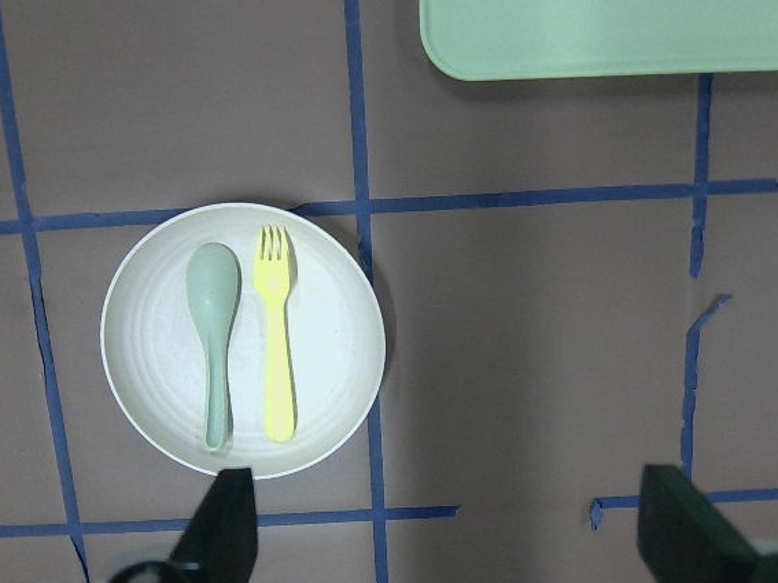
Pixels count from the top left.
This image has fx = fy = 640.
The plate at (327, 343) sits 32.4 centimeters from the gripper's fingertips.
